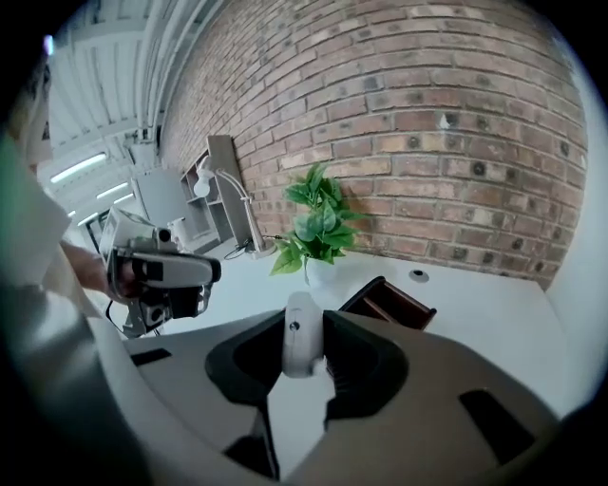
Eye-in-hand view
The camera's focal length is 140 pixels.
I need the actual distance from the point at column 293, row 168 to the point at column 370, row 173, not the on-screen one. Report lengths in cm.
about 28.5 cm
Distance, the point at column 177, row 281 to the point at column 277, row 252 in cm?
about 51.0 cm
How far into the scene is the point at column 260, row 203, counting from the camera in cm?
about 71.4 cm
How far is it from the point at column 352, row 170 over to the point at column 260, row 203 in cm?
about 49.5 cm
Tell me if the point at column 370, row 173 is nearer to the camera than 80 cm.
yes
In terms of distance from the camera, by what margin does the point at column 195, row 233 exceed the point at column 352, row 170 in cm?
about 83.4 cm
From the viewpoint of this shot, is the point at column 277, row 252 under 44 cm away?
no
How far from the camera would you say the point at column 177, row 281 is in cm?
about 10.8 cm
